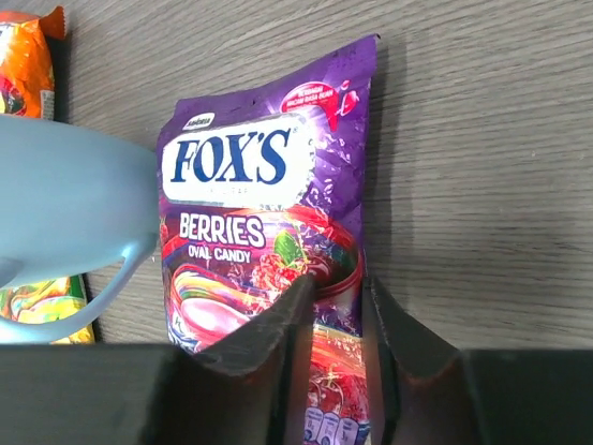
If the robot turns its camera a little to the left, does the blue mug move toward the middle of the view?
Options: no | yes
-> yes
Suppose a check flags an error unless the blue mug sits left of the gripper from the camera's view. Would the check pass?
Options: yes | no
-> yes
